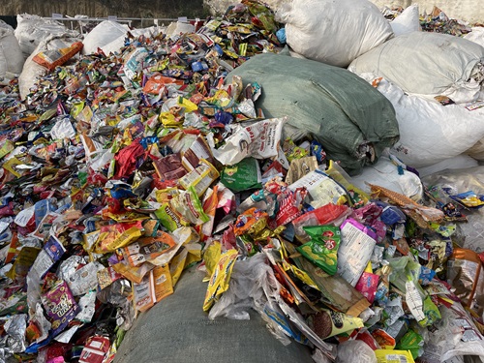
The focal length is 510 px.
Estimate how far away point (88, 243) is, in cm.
209.9
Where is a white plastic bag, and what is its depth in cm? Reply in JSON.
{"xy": [389, 179], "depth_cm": 247.7}
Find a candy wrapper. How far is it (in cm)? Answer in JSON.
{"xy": [250, 142], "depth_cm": 217.4}
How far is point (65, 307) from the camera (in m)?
2.00
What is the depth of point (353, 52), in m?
3.10
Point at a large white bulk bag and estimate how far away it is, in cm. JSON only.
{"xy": [38, 69], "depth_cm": 405.4}
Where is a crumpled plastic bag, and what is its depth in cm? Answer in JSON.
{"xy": [243, 289], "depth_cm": 174.4}
